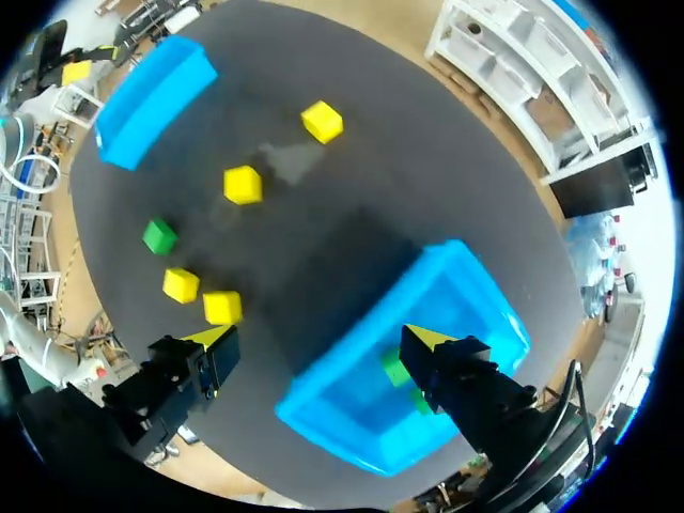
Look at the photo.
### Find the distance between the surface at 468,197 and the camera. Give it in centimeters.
23 centimeters

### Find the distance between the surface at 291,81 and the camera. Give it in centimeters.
25 centimeters

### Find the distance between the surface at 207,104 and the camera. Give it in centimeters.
26 centimeters

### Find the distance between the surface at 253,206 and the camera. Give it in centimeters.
25 centimeters

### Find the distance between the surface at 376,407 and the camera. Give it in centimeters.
22 centimeters

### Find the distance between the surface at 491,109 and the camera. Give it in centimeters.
91 centimeters

